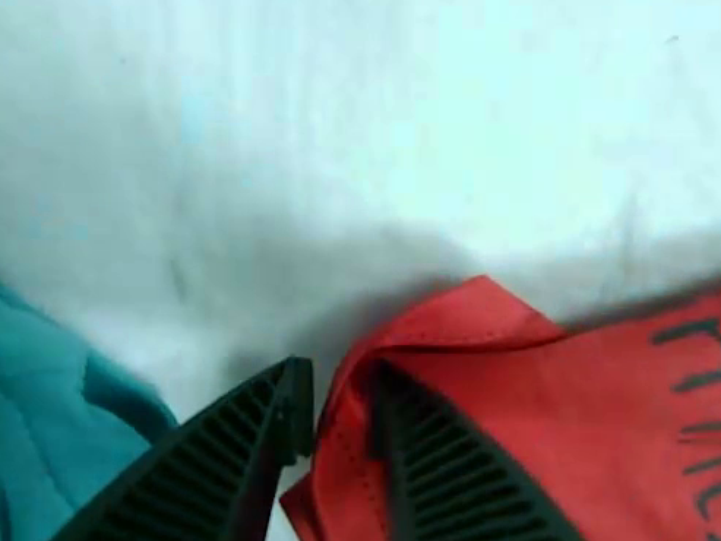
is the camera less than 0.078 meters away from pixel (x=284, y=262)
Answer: No.
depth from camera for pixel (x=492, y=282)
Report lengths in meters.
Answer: 0.135 meters.
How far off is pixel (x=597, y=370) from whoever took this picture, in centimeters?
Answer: 13.8 centimeters.
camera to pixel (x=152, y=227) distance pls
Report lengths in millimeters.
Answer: 127 millimeters.
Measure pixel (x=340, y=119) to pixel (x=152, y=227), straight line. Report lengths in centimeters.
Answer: 4.2 centimeters.
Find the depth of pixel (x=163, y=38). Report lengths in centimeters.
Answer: 11.2 centimeters.
